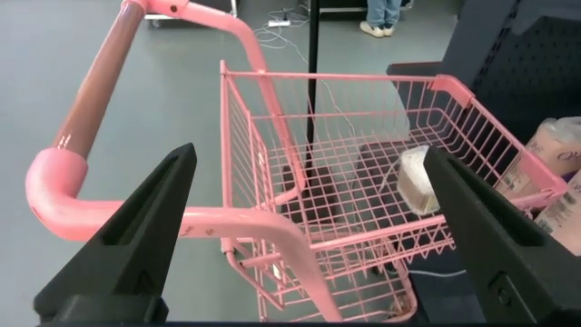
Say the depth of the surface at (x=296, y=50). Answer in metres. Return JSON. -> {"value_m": 2.10}
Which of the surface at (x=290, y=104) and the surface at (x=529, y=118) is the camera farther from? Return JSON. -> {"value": "surface at (x=290, y=104)"}
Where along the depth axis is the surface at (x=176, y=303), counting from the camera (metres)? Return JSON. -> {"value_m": 0.96}
